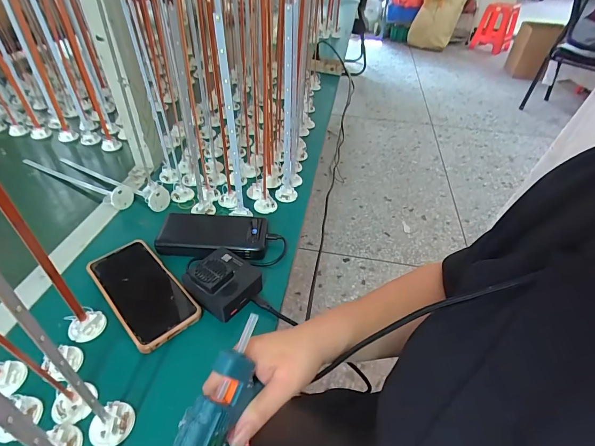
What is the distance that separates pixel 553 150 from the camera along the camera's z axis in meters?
0.888

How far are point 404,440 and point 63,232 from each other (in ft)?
3.007

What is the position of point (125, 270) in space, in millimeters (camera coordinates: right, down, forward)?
(-228, 63, 447)

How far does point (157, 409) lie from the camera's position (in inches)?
13.30

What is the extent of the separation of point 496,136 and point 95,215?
256.8 centimetres

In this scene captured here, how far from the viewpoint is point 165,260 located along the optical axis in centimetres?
47.6

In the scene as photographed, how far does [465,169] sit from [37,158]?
205.5 cm

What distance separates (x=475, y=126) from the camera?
2486mm

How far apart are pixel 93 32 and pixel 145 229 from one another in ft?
0.980

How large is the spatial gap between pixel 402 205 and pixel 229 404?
1620 millimetres

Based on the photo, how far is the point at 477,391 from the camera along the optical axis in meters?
0.193

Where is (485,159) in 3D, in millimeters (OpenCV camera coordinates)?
(1188, -402, 2131)

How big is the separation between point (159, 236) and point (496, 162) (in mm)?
2201

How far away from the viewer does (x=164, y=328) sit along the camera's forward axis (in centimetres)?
38.8

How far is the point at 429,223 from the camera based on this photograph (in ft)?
5.395

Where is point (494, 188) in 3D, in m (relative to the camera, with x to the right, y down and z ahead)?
(1.103, -0.192, 1.887)

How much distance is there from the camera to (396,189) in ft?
6.148

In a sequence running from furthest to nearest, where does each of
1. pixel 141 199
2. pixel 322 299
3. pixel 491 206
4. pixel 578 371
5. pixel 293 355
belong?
1. pixel 491 206
2. pixel 322 299
3. pixel 141 199
4. pixel 293 355
5. pixel 578 371

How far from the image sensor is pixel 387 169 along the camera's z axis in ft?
6.564

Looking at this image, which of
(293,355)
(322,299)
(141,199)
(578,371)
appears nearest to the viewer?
(578,371)

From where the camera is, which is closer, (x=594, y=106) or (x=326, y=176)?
(x=594, y=106)

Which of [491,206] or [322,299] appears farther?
[491,206]

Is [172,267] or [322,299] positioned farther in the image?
[322,299]
